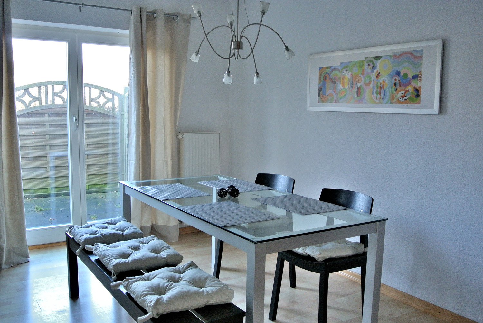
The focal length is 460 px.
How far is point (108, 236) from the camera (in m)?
2.902
